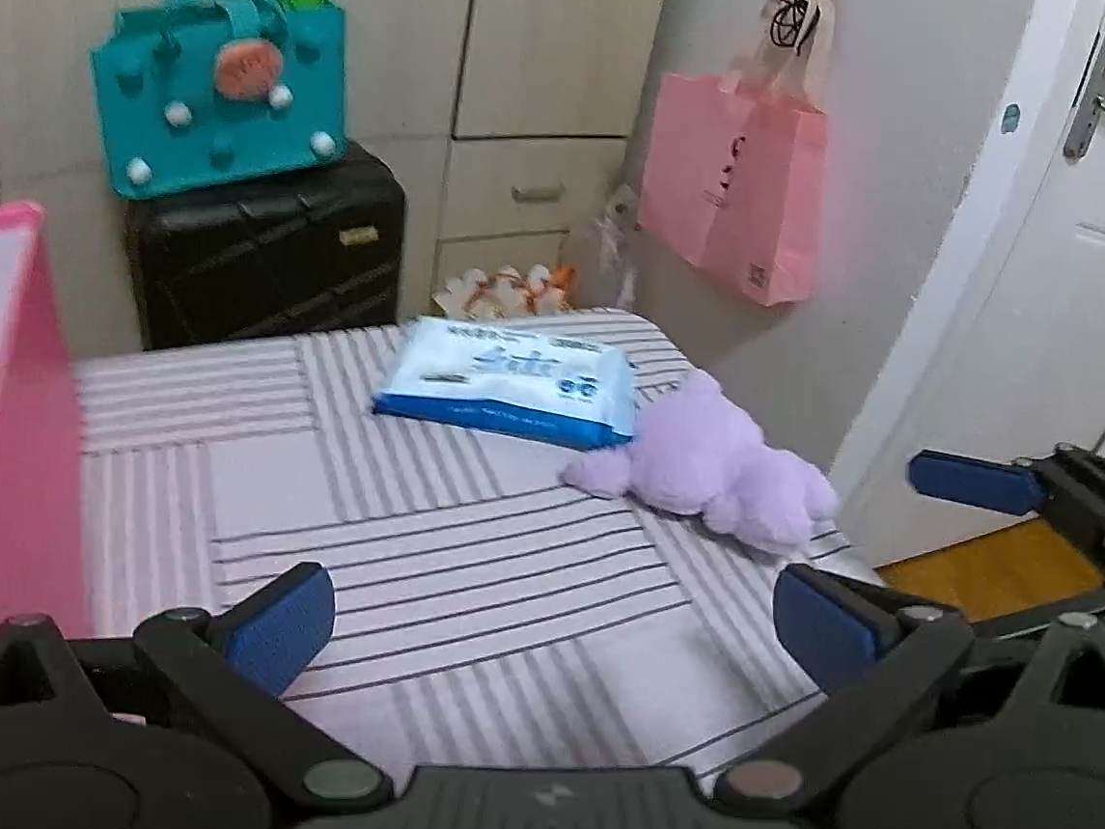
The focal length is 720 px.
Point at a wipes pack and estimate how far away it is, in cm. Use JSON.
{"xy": [554, 388], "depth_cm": 34.1}
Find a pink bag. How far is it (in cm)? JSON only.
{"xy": [736, 144], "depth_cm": 91.5}
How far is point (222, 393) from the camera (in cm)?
32.9
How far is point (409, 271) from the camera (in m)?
1.199
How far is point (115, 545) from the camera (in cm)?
24.8
